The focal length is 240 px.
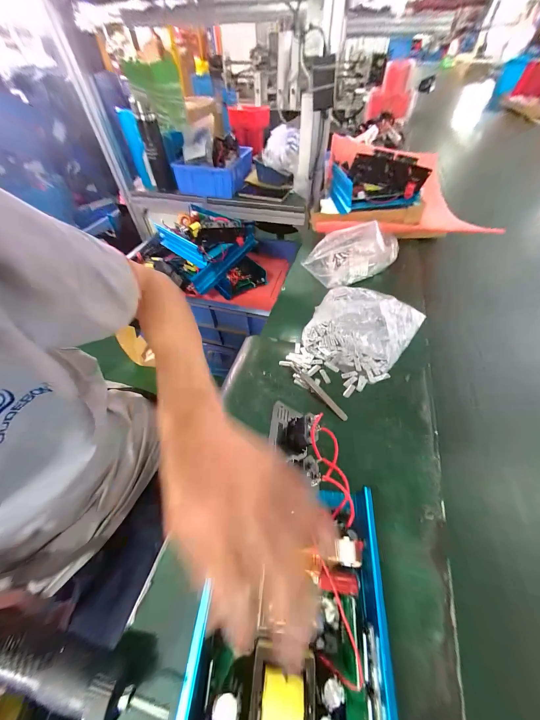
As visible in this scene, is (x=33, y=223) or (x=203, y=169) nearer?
(x=33, y=223)

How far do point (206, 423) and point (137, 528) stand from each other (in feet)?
0.972

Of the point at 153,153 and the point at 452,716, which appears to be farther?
the point at 153,153

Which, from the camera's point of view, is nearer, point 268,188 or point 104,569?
point 104,569

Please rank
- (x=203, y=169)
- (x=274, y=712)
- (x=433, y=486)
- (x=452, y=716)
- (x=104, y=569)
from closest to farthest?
1. (x=274, y=712)
2. (x=452, y=716)
3. (x=433, y=486)
4. (x=104, y=569)
5. (x=203, y=169)

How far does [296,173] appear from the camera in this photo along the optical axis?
84.4 cm

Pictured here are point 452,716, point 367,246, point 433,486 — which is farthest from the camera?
point 367,246

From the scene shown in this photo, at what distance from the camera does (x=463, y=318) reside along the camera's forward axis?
116.8 cm

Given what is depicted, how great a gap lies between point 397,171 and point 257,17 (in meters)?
0.542

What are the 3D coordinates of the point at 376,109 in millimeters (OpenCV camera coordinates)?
(682, -1604, 1519)

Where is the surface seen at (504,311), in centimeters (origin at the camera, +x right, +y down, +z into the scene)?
(103.8, -21.4, 104.9)

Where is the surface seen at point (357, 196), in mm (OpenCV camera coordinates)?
(193, -359, 522)

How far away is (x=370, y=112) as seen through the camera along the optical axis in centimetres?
152.7

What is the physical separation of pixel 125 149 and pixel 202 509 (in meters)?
1.138

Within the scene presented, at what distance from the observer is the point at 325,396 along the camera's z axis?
35.1 centimetres

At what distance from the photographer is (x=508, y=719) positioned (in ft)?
1.623

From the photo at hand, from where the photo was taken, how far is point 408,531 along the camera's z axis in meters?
0.250

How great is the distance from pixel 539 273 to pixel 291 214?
1.165 metres

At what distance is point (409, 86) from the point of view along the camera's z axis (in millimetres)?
1563

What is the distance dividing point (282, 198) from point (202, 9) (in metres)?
0.449

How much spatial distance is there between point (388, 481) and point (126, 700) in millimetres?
290

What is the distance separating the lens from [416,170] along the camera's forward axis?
0.431 meters

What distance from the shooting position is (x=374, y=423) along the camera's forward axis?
326 millimetres
